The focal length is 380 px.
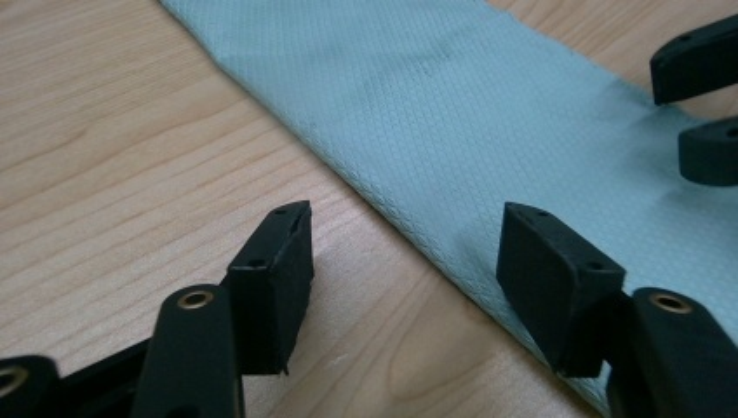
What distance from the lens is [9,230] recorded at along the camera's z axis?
0.361 ft

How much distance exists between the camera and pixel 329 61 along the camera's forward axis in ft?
0.51

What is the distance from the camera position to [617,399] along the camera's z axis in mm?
62

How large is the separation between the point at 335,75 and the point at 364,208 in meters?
0.06

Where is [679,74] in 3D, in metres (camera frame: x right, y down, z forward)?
(0.108, -0.047, 0.130)

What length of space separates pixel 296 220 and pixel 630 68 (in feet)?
0.55

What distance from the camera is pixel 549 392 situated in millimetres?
95

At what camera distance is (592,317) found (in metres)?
0.07

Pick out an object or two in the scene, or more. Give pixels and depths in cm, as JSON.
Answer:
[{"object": "cloth", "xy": [451, 96], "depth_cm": 14.7}]

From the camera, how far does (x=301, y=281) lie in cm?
8.5

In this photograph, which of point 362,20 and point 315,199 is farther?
point 362,20

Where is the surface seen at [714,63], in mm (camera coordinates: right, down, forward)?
(116, -49, 126)

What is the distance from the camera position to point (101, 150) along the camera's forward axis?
127mm

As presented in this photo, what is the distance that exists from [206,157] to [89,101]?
54 mm

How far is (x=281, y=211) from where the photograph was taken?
0.293 ft

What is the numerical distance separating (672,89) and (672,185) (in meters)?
0.04

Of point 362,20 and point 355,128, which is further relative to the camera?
point 362,20

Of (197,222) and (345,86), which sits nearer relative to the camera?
(197,222)
